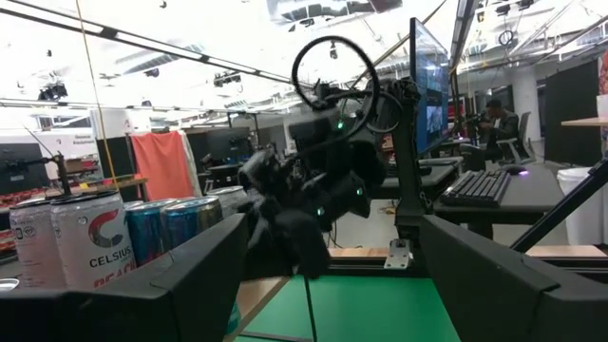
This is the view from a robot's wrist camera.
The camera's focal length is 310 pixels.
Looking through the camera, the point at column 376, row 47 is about 4.6 m away.
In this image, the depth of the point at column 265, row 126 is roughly 5.2 m.
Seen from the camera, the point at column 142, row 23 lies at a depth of 3.1 m.
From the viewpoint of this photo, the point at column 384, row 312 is 0.6 m away.
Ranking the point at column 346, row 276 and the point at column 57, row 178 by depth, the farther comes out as the point at column 57, row 178.
